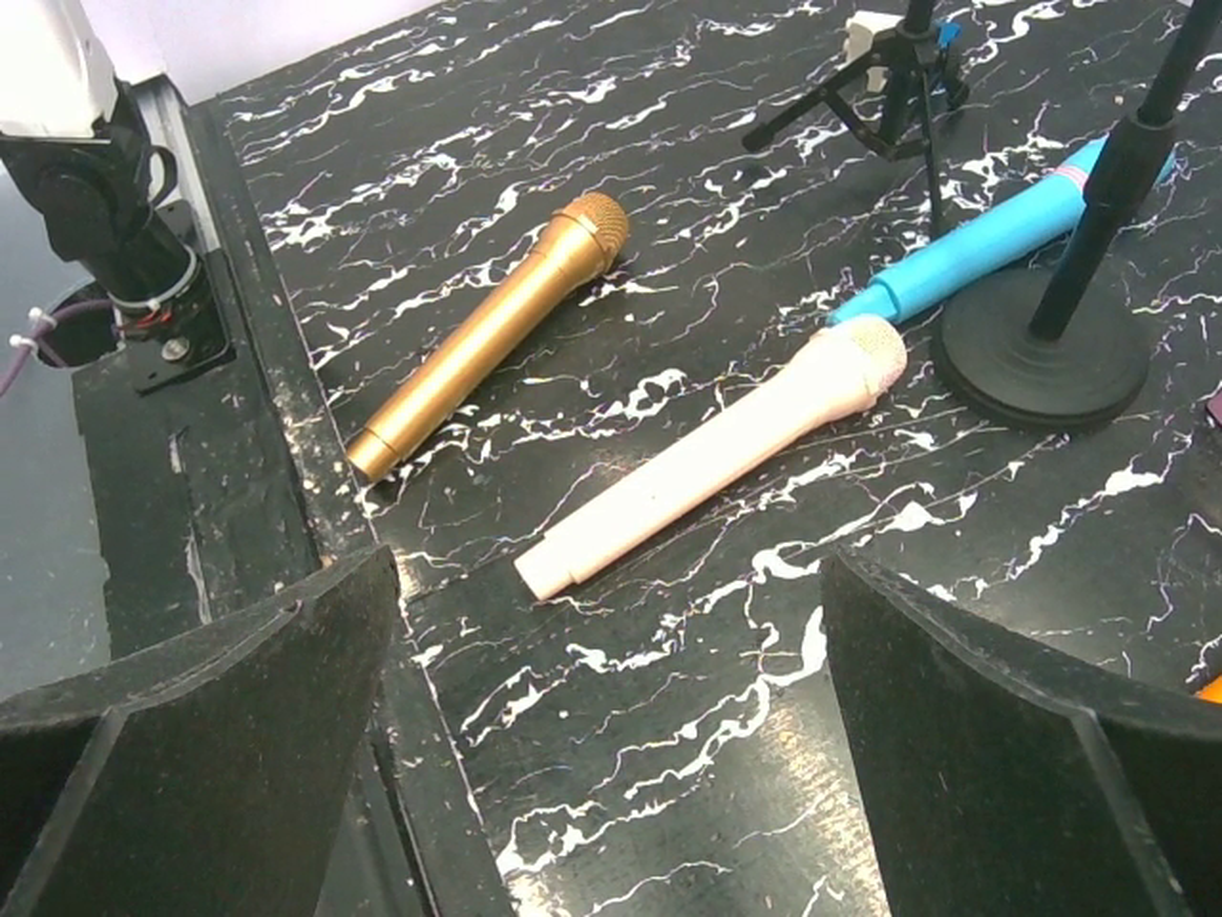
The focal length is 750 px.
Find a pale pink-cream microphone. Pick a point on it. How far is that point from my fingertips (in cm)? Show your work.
Where the fingertips would meet: pixel (604, 566), depth ≈ 14.9 cm
Pale pink-cream microphone: pixel (850, 362), depth ≈ 38.5 cm
Forward = object depth - fingertip depth = 38.5 - 14.9 = 23.6 cm
Right of the fingertips ≈ 12.4 cm
Down from the fingertips ≈ -7.3 cm
Total distance = √(forward² + right² + down²) = √(23.6² + 12.4² + (-7.3)²) = 27.6 cm
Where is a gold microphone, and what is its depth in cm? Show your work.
Location: (583, 237)
Opposite edges: (355, 467), (617, 205)
Apparent size = √((617 - 355)² + (467 - 205)²) = 371 px
Physical size ≈ 23.0 cm
Distance from the camera = focal length × physical size / apparent size = 750 × 23.0 / 371 = 46.5 cm
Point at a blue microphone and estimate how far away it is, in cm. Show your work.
Location: (1051, 209)
Opposite edges: (963, 225), (992, 272)
Apparent size = √((992 - 963)² + (272 - 225)²) = 55 px
Physical size ≈ 3.2 cm
Distance from the camera = focal length × physical size / apparent size = 750 × 3.2 / 55 = 43.6 cm
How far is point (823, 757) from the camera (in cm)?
32.8
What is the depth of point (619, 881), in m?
0.32
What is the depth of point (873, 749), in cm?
11.9
